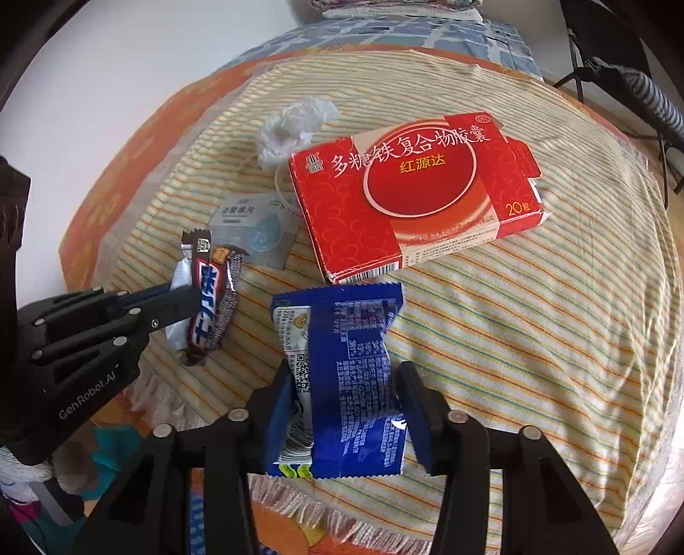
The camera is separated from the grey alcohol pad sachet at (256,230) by 17 cm.
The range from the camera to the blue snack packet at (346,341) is 11 cm.
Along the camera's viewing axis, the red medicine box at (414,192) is 12 cm out.
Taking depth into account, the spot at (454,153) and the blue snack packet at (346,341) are 12 cm apart.
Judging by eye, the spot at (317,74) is 25 cm from the camera.
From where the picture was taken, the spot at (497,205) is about 12 cm away.
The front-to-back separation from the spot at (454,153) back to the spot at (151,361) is 3 cm.
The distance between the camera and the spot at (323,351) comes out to 11 cm.
